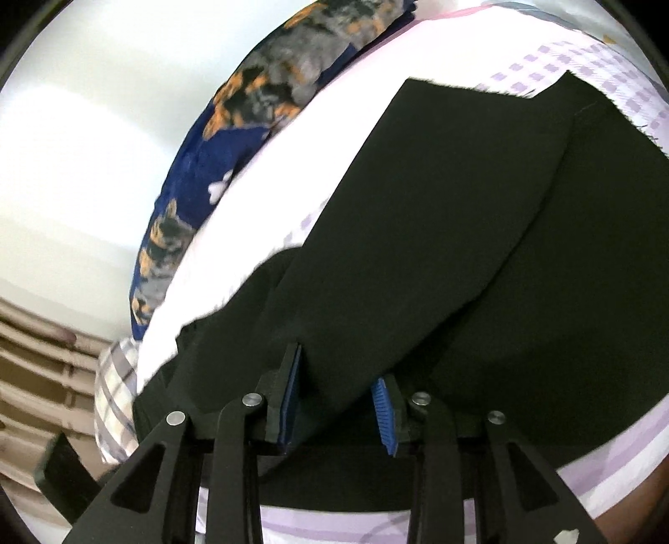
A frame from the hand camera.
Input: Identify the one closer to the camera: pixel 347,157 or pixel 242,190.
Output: pixel 347,157
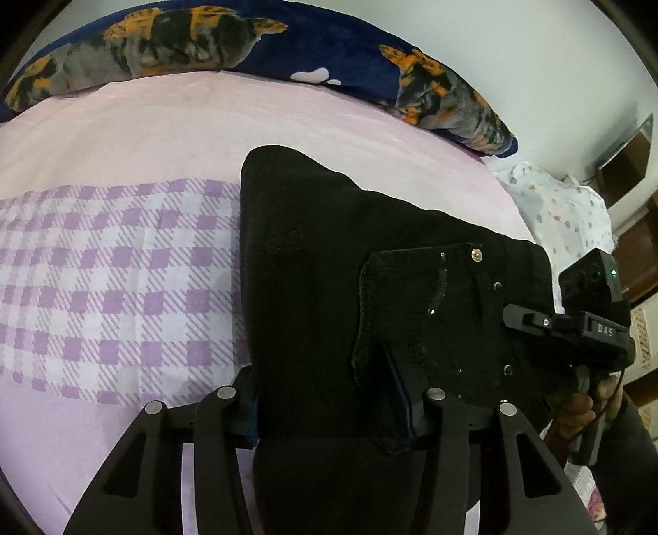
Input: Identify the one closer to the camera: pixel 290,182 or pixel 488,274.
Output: pixel 290,182
